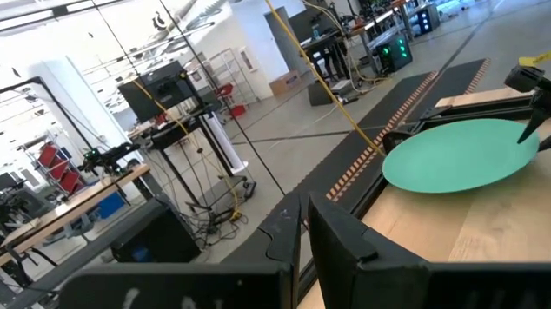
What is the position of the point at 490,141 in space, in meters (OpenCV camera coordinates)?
(0.389, -0.023, 0.500)

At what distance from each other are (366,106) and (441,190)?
3.09 metres

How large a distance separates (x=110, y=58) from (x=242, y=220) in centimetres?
347.6

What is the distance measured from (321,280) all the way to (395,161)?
55.4 cm

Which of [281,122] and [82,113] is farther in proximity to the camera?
[281,122]

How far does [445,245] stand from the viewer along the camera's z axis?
0.38 m

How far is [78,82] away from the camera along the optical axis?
3.74m

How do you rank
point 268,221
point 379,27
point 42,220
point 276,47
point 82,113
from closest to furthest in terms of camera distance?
point 268,221
point 42,220
point 82,113
point 379,27
point 276,47

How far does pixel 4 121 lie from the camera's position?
3.27 m

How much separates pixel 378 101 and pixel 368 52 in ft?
3.74

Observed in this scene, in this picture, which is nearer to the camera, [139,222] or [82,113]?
[139,222]

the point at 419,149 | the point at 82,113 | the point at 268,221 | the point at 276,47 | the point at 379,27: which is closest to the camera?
the point at 268,221

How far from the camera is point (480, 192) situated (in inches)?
17.16

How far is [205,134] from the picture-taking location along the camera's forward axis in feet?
9.55

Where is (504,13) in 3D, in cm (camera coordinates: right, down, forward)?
(333.9, -205.9, 405.5)

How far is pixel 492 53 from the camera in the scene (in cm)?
298.6

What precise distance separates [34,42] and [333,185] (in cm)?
417.0

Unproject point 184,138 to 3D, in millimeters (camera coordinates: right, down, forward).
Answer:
(-944, -167, 2939)

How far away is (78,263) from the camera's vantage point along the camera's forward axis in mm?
1946

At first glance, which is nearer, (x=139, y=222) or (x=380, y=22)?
(x=139, y=222)

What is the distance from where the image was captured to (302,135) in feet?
11.62

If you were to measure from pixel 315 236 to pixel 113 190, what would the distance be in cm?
231.7

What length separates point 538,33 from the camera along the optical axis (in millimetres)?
2863
